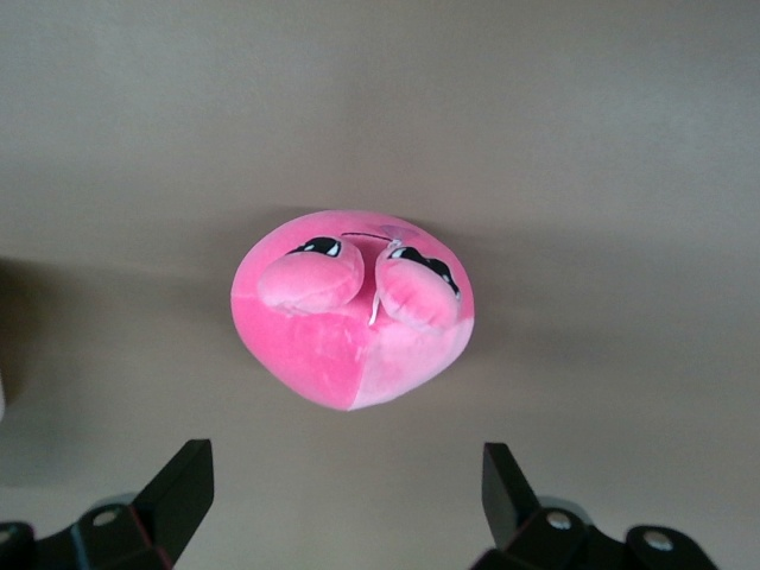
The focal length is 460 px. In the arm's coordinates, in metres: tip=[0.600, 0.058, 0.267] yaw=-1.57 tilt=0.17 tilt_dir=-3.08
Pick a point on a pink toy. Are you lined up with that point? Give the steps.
Pink toy: at (328, 331)
Going straight down, the gripper lands at: (360, 327)
Gap right in the image ≈ -0.021 m
Gap up in the image ≈ -0.005 m
Image right, in the arm's axes = (cos(yaw), sin(yaw)) = (cos(-1.57), sin(-1.57)) = (0.001, -1.000)
Image up, in the arm's axes = (-sin(yaw), cos(yaw)) = (1.000, 0.001)
Move = gap right · image right + gap up · image up = -0.021 · (0.001, -1.000) + (-0.005) · (1.000, 0.001) = (-0.005, 0.021) m
Goal = tip + move = (0.600, 0.058) + (-0.005, 0.021) = (0.595, 0.079) m
Distance to move = √((-0.005)² + 0.021²) = 0.022 m
Lined up (within 0.02 m)? 0.022 ≥ 0.02, so no
